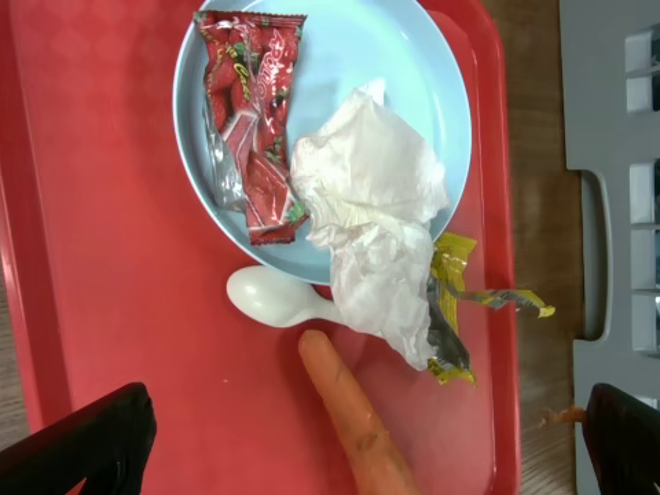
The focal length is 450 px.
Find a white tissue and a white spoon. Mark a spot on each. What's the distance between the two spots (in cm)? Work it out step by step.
White tissue: at (367, 172), depth ≈ 23.1 cm
White spoon: at (270, 296), depth ≈ 24.9 cm
Offset in the image plane ≈ 8.5 cm
Depth offset = 24.9 - 23.1 = 1.8 cm
Straight-line distance = √(offset in the image plane² + depth offset²) = √(8.5² + 1.8²) = 8.7 cm
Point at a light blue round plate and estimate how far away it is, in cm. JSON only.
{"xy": [370, 40], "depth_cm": 27.8}
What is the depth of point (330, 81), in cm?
26.7
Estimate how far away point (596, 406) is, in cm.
9.1
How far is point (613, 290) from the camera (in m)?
0.362
